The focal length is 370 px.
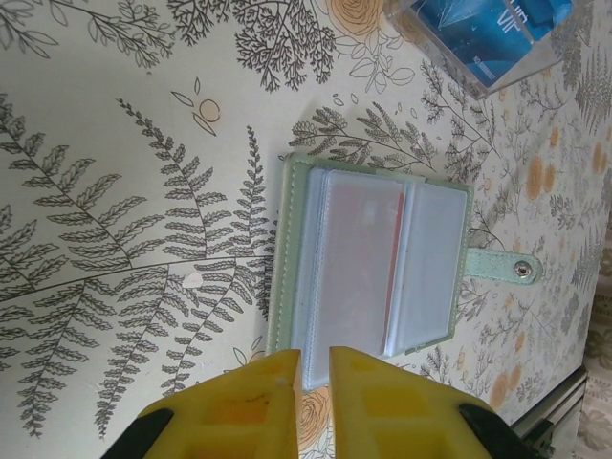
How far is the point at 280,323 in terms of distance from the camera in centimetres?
14.9

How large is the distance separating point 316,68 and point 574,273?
1.600 feet

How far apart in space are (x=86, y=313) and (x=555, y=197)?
0.424 meters

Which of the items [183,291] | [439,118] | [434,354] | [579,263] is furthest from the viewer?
[579,263]

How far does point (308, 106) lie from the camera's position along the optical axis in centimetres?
15.2

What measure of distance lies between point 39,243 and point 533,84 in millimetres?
350

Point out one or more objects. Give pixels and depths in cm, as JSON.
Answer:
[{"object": "card holder", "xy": [368, 262], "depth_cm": 17.6}]

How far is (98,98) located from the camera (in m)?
0.103

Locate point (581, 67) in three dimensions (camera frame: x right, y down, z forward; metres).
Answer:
(0.280, -0.167, 0.379)

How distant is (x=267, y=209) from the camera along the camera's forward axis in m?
0.146

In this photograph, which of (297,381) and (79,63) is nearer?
(297,381)

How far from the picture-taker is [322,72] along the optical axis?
15.5 cm

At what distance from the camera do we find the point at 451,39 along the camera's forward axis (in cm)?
19.4

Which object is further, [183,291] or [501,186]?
[501,186]

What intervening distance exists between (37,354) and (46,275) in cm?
2.2

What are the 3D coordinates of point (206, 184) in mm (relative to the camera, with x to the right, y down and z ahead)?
(-35, -16, 128)

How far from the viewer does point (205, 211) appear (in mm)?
129

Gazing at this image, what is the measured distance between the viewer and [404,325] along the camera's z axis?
0.683 ft
